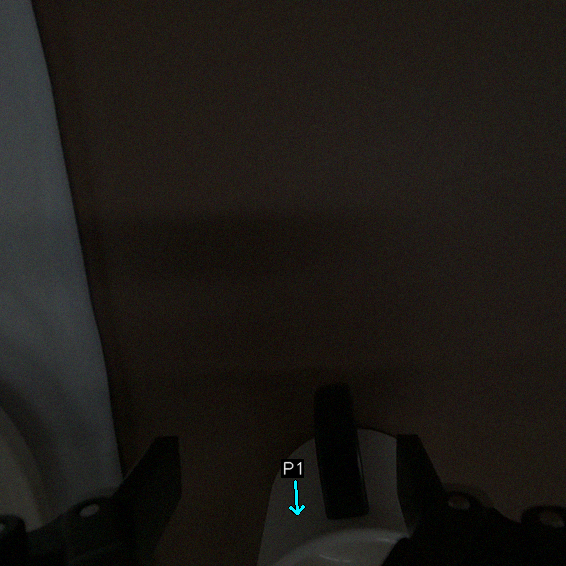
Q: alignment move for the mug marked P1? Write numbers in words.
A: three millimetres to the right; thirty-four millimetres down
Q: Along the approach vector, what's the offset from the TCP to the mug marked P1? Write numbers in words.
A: fifteen millimetres
